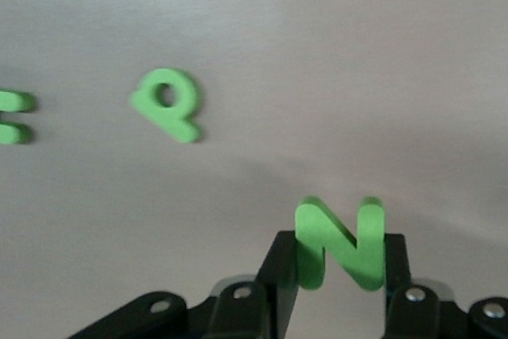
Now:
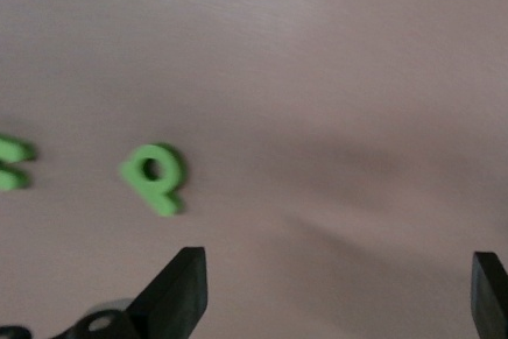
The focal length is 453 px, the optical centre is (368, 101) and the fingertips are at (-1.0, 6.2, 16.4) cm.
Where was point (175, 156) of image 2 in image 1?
[188, 79]
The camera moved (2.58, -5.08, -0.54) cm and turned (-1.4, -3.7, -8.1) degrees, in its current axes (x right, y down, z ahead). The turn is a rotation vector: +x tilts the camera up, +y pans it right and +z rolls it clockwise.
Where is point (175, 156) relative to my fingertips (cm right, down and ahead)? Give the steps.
Same point in image 1: (188, 79)
Lens distortion: small
With the camera's turn undone = (188, 79) rotated by (1.4, 3.7, 8.1) degrees = (226, 46)
Parallax in y = 46 − 156 = -110 px
Pixels from centre = 46 − 101 = -55 px
Depth = (focal length × move down − pixels from centre × move ahead) / parallax = (453 × (-5.08) − (-55) × (-0.54)) / (-110) = (-2301.24 − 29.7) / (-110) = -2330.94 / (-110) = 21.2 cm
Right of the camera = (x − centre x) × depth / focal length = (175 − 368) × 21.2 / 453 = -9.0 cm
Down from the camera = (y − centre y) × depth / focal length = (156 − 101) × 21.2 / 453 = 2.6 cm
From the fingertips = (right, down, depth) − fingertips = (-9.0, 2.6, 21.2) − (-1.0, 6.2, 16.4) = (-8.0, -3.6, 4.8) cm
Between the fingers? no
